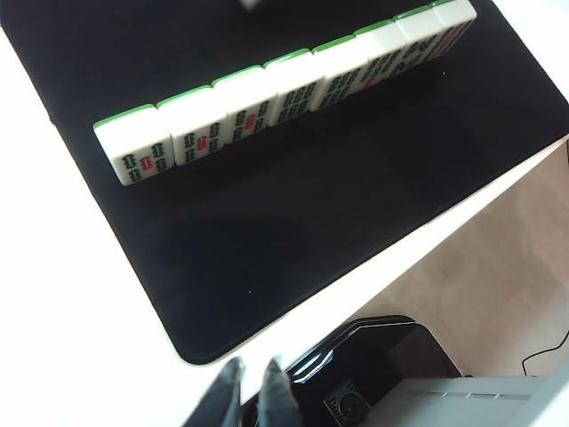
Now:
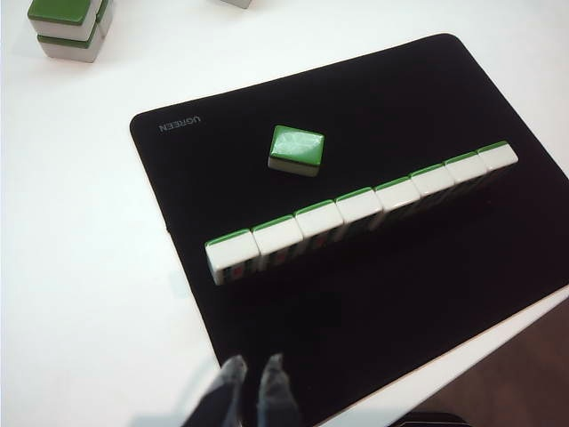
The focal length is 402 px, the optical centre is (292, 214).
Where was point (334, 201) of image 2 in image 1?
[263, 67]
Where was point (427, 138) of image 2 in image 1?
out of view
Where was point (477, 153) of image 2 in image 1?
[432, 7]
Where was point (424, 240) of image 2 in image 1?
[373, 120]
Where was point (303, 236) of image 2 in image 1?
[226, 112]
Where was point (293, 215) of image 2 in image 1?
[211, 86]
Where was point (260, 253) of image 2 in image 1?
[170, 135]
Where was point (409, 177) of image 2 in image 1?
[354, 36]
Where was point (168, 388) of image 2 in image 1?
[74, 310]
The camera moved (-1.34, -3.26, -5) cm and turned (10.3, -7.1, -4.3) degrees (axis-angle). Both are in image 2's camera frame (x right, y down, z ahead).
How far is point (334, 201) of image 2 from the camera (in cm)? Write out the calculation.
In image 1: (263, 67)
Lens distortion: small
Without the rotation = (263, 67) rotated by (-10.3, 7.1, 4.3) degrees = (321, 145)
Parallax in y = 145 − 201 = -56 px
Pixels from centre = 145 − 214 = -69 px
Depth = (focal length × move down − pixels from centre × move ahead) ÷ parallax = (402 × (-3.26) − (-69) × (-5)) ÷ (-56) = (-1310.52 − 345) ÷ (-56) = -1655.52 ÷ (-56) = 29.6 cm
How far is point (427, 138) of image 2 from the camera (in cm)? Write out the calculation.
In image 1: out of view, so can't triangulate
Depth ≈ 39.2 cm
